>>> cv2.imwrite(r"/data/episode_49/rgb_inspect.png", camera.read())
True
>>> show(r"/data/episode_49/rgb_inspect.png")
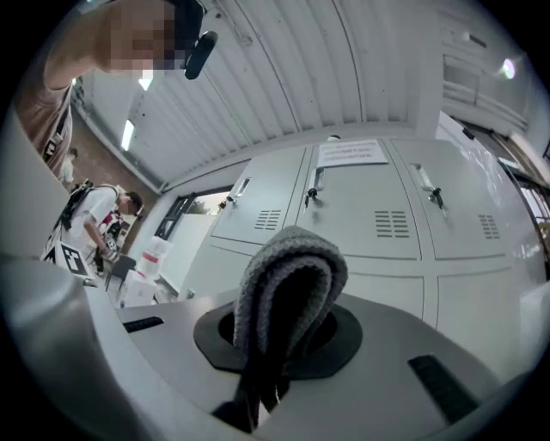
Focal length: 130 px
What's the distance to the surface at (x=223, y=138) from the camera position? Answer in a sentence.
I'd say 1.76 m.
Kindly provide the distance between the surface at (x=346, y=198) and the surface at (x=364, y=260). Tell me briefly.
approx 0.15 m
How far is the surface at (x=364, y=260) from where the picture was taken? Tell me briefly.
About 0.20 m from the camera.
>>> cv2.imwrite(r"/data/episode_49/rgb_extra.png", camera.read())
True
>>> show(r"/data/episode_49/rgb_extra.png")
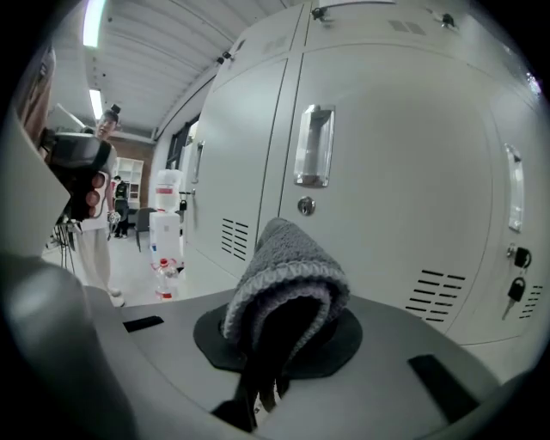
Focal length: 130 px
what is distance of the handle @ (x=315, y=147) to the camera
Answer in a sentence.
It's about 0.14 m away.
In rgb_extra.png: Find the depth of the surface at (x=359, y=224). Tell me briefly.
0.12 m, roughly.
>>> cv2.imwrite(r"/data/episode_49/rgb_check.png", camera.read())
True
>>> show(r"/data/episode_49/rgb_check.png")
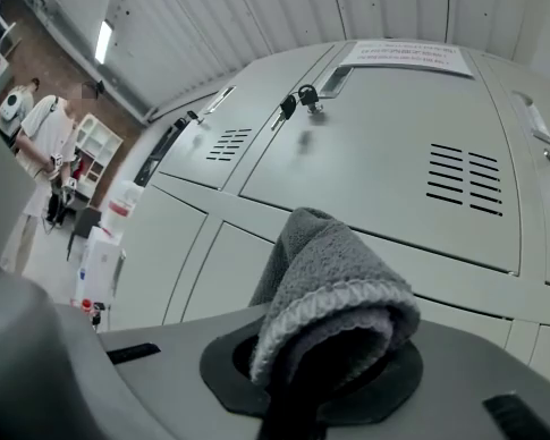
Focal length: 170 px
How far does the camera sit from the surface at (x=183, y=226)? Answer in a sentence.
It's 0.22 m away.
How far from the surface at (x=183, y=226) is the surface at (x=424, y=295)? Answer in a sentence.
I'd say 0.26 m.
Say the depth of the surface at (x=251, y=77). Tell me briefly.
Roughly 0.36 m.
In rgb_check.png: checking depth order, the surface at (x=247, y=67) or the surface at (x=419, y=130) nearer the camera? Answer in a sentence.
The surface at (x=419, y=130) is nearer the lens.
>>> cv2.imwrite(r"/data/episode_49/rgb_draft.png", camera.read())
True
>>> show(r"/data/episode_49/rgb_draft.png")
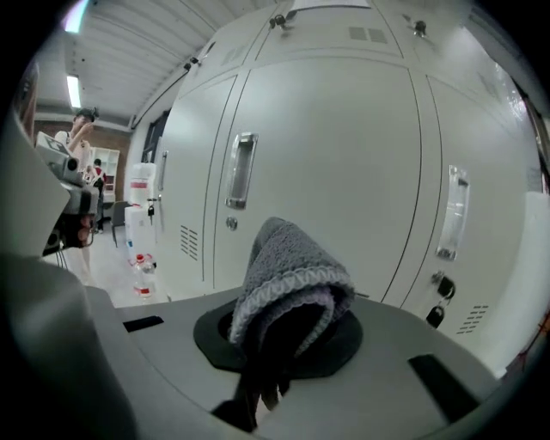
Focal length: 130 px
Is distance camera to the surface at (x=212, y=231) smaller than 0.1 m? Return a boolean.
false
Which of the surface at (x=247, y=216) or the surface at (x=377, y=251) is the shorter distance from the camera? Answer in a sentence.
The surface at (x=377, y=251) is nearer the lens.
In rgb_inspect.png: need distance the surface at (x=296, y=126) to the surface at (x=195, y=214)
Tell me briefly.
Roughly 2.31 m in a straight line.
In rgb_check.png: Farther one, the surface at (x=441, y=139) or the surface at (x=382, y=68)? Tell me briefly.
Farther: the surface at (x=382, y=68)
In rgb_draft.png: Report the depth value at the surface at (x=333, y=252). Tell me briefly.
Somewhere near 0.14 m.
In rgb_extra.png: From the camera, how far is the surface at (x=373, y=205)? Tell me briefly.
Somewhere near 0.11 m.
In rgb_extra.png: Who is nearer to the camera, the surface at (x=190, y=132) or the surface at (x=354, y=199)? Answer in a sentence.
The surface at (x=354, y=199) is closer to the camera.
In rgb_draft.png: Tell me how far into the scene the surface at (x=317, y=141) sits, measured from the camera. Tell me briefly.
0.13 m from the camera.
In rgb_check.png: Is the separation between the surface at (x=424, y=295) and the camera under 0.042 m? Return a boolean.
false
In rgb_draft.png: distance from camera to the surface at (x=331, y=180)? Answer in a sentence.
It's about 0.13 m away.
